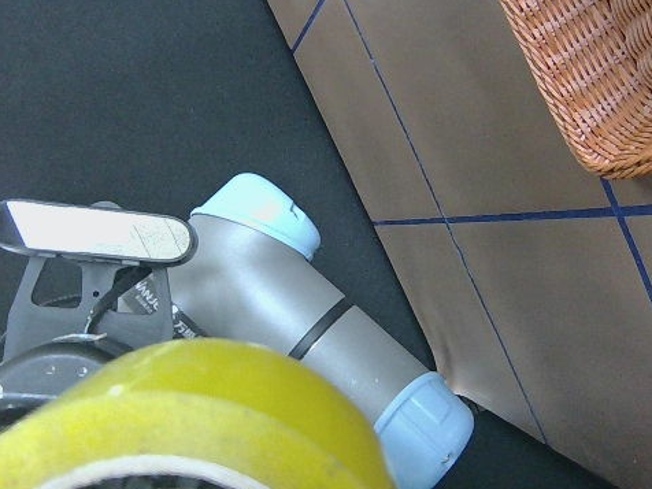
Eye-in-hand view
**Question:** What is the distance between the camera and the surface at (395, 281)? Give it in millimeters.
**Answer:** roughly 1396 millimeters

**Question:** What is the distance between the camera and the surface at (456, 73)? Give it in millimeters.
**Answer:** roughly 736 millimeters

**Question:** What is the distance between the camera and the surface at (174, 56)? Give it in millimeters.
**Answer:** roughly 1290 millimeters

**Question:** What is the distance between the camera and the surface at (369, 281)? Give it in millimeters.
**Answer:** roughly 1381 millimeters

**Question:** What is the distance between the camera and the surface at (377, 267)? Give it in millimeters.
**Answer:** roughly 1383 millimeters

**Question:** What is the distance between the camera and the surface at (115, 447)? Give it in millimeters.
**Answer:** roughly 113 millimeters

